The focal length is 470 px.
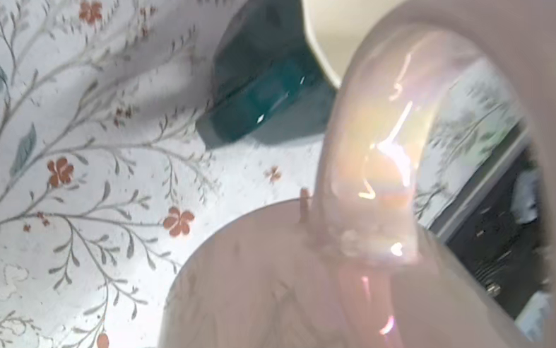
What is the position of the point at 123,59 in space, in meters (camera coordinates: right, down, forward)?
(-0.090, -0.062, 0.269)

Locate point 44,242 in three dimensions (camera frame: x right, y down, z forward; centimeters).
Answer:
(-12.5, 3.4, 23.1)

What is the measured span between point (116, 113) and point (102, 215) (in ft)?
0.183

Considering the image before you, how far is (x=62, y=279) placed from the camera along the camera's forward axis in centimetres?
23.3

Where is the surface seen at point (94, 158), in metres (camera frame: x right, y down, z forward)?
(-0.103, -0.009, 0.252)

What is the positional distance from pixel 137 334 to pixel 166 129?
113 millimetres

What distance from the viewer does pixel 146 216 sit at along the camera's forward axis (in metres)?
0.264

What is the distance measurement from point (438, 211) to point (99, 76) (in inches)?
9.99

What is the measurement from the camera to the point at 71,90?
0.250 m

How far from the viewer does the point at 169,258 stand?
0.268m

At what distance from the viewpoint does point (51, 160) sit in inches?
9.40

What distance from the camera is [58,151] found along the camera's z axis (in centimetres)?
24.2

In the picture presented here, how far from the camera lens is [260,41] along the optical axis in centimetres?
22.0

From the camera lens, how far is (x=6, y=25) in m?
0.236

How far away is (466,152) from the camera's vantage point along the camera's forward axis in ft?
1.321
